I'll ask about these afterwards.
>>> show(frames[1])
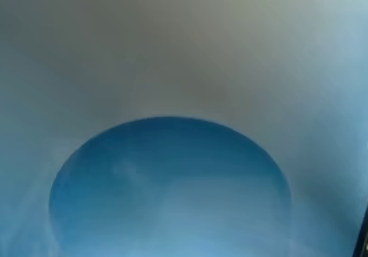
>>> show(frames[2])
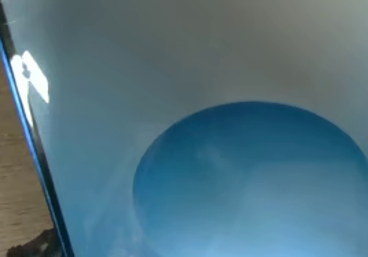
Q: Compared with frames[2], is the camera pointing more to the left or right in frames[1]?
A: Right
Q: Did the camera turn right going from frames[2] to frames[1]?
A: Yes
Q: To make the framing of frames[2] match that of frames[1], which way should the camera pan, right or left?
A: Right
